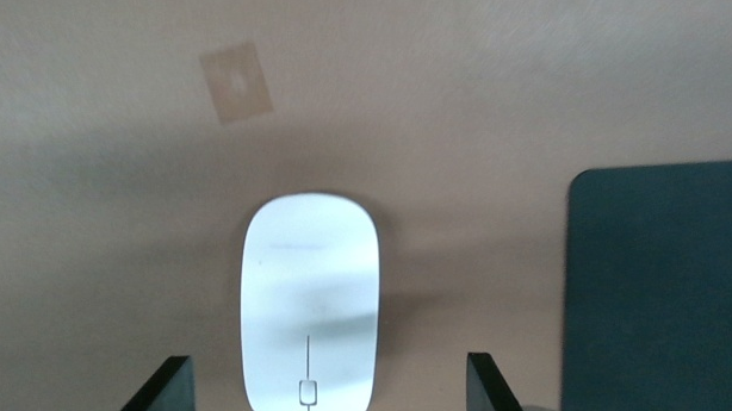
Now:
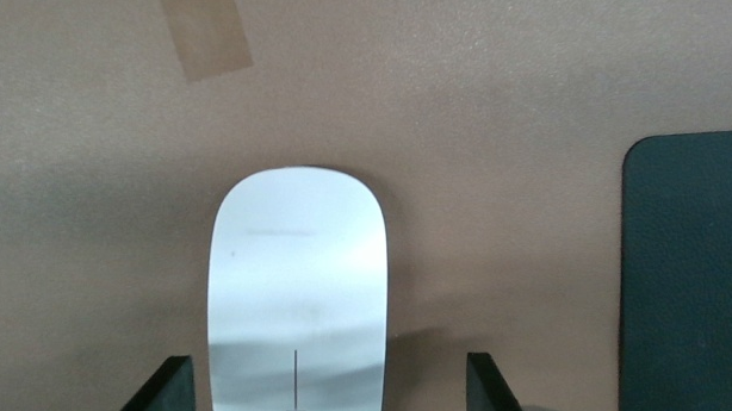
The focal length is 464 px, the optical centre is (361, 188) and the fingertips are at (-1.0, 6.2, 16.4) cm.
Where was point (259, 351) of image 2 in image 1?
[280, 335]
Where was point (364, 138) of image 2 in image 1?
[362, 171]
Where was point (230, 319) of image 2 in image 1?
[257, 312]
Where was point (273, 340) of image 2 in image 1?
[291, 327]
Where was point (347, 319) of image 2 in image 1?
[348, 312]
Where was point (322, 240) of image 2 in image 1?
[329, 252]
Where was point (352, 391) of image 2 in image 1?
[351, 365]
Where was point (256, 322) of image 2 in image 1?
[278, 314]
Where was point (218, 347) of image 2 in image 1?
[248, 331]
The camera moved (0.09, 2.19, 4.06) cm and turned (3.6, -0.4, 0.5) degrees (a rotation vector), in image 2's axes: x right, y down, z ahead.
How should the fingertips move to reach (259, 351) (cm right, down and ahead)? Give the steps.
Match in image 1: (280, 335)
Lens distortion: small
Without the rotation = (280, 335) rotated by (-3.6, 0.4, -0.5) degrees = (283, 368)
Disparity in x = 283 - 259 = 24 px
Pixels from centre = 283 - 361 = -78 px
Depth = (focal length * move right - pixels from centre * move ahead) / disparity = (464 * 0.09 - (-78) * 4.06) / 24 = (41.76 - (-316.68)) / 24 = 358.44 / 24 = 14.9 cm
Right of the camera = (x - centre x) * depth / focal length = (259 - 361) * 14.9 / 464 = -3.3 cm
Down from the camera = (y - centre y) * depth / focal length = (351 - 188) * 14.9 / 464 = 5.2 cm
From the fingertips = (right, down, depth) - fingertips = (-3.3, 5.2, 14.9) - (-1.0, 6.2, 16.4) = (-2.3, -1.0, -1.5) cm
Would the fingertips close on that exact spot? maybe
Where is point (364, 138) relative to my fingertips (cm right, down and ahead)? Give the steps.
Match in image 1: (362, 171)
Lens distortion: small
Without the rotation = (362, 171) rotated by (-3.6, 0.4, -0.5) degrees = (365, 200)
Disparity in y = 200 - 138 = 62 px
Pixels from centre = 200 - 188 = 12 px
Depth = (focal length * move down - pixels from centre * move ahead) / disparity = (464 * 2.19 - 12 * 4.06) / 62 = (1016.16 - 48.72) / 62 = 967.44 / 62 = 15.6 cm
Right of the camera = (x - centre x) * depth / focal length = (364 - 361) * 15.6 / 464 = 0.1 cm
Down from the camera = (y - centre y) * depth / focal length = (138 - 188) * 15.6 / 464 = -1.7 cm
From the fingertips = (right, down, depth) - fingertips = (0.1, -1.7, 15.6) - (-1.0, 6.2, 16.4) = (1.1, -7.9, -0.8) cm
Would the fingertips close on that exact spot? no
